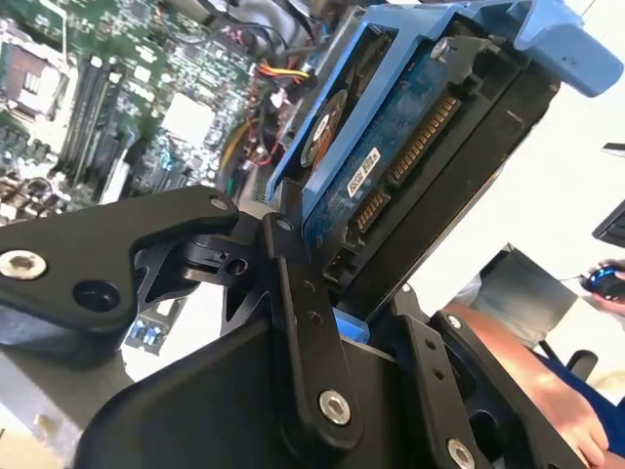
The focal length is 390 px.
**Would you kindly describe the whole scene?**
A black gripper is at a hard drive in a plastic caddy, with its connectors facing the camera. Behind it are an open computer's circuit board and a bundle of coloured wires. On the right, parts of a person can be seen by a pale work surface.

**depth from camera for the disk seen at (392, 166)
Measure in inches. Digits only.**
3.9

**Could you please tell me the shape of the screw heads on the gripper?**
The screw heads on the gripper are round.

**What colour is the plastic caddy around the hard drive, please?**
The plastic caddy around the hard drive is blue.

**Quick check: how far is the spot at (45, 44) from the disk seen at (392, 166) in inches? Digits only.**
17.5

